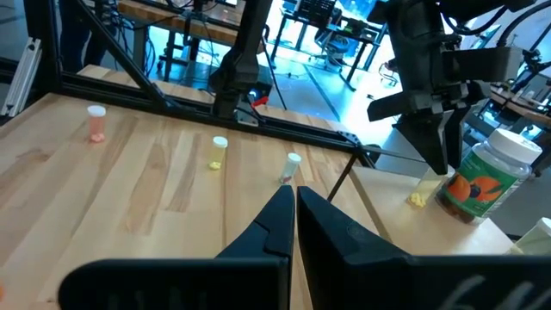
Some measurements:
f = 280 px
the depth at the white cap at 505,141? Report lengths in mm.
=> Roughly 313 mm.
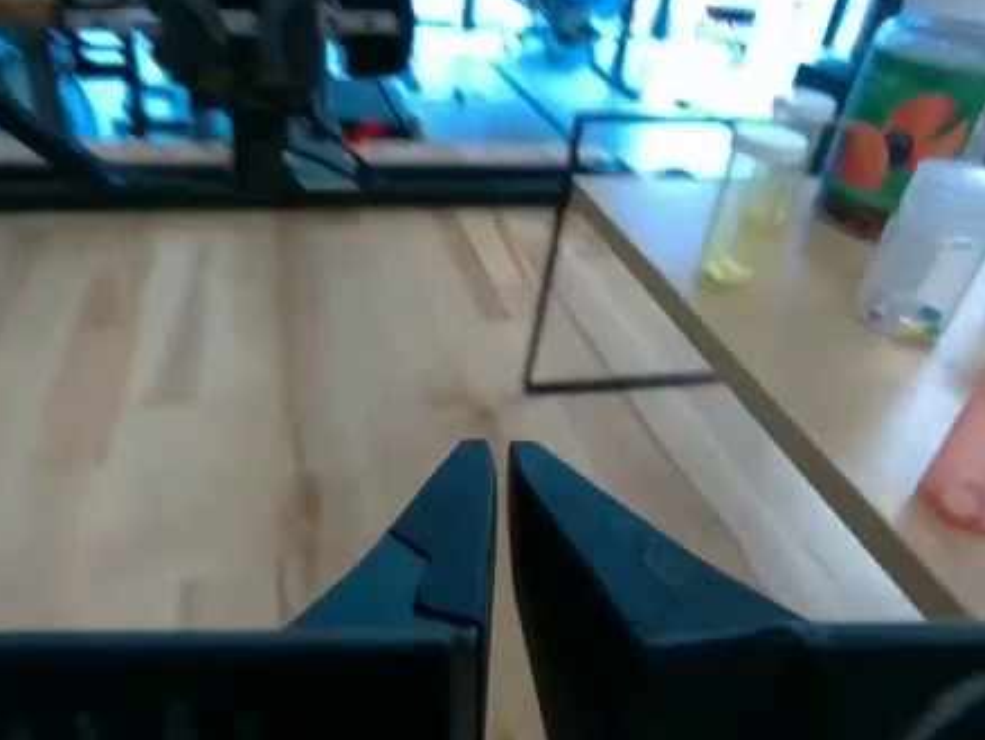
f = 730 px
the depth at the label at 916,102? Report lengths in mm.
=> Roughly 313 mm.
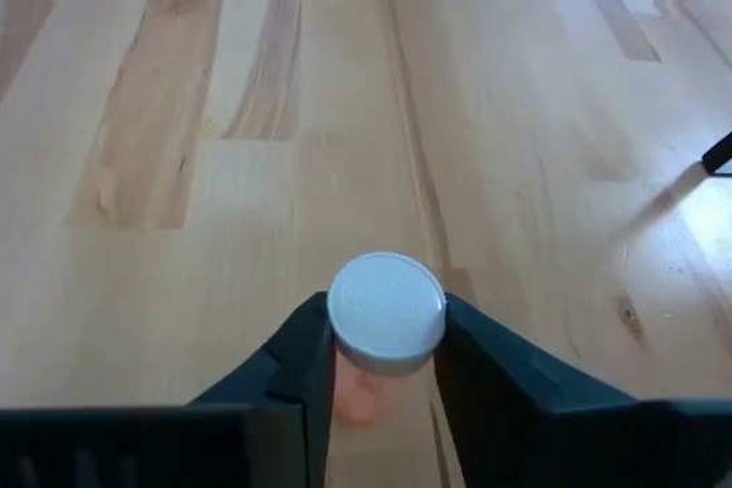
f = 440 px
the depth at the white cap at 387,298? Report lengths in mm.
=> Roughly 95 mm.
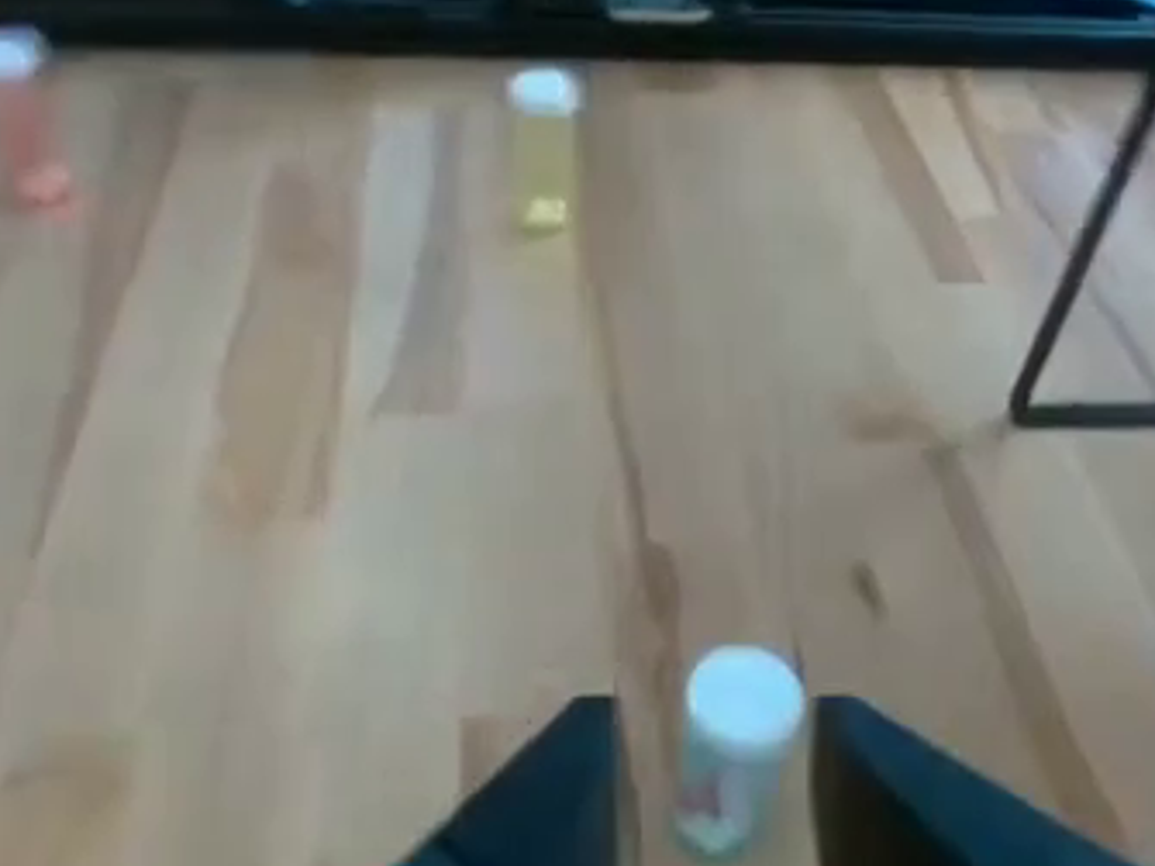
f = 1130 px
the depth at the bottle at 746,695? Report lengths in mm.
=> Roughly 255 mm.
